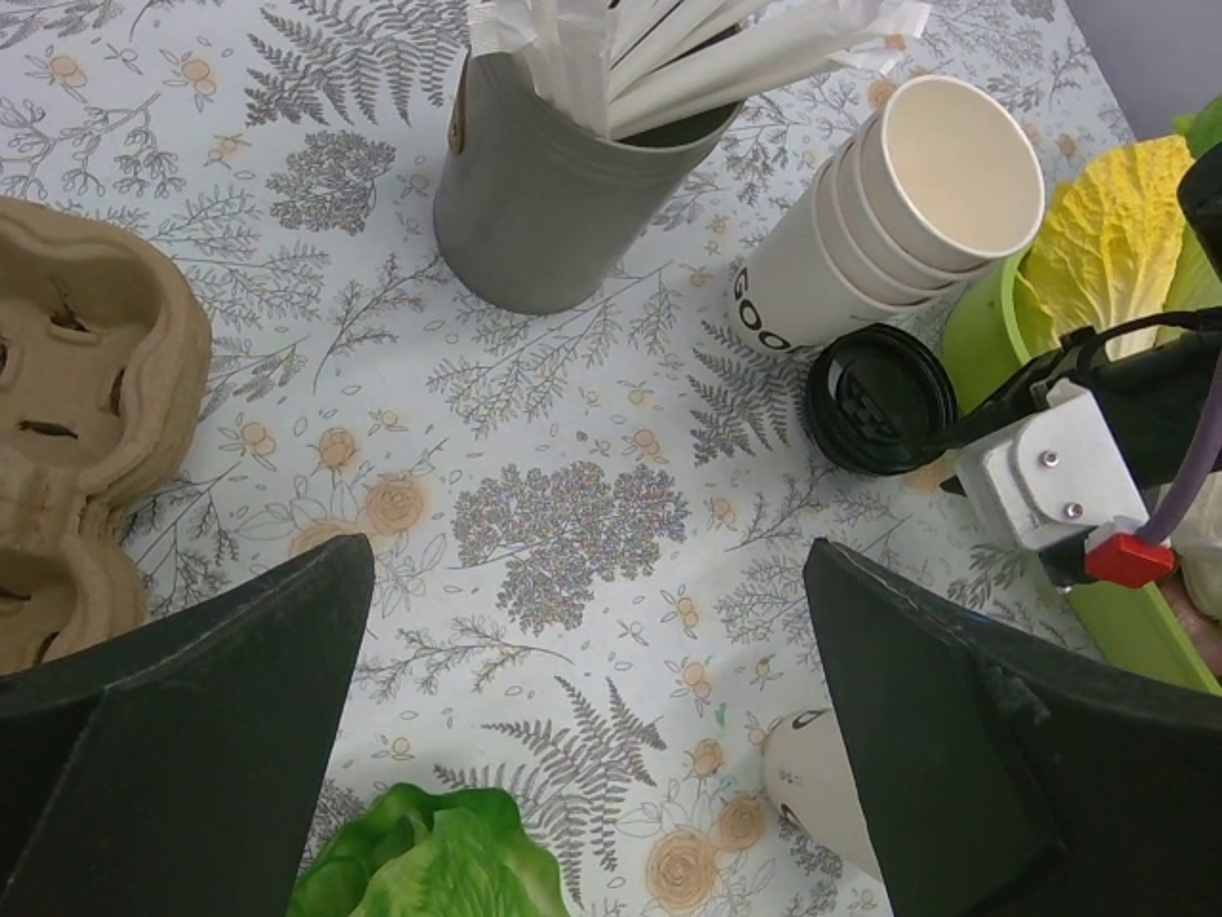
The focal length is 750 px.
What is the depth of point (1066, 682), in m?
0.08
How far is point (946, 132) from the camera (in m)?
0.34
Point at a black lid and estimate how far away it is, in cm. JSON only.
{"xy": [881, 396], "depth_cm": 45.8}
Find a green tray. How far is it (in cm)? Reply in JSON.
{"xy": [1135, 629], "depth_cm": 45.5}
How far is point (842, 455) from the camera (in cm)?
43.9
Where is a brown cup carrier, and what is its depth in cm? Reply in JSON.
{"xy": [104, 325], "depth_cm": 30.7}
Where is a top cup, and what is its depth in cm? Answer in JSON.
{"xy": [951, 180], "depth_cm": 33.6}
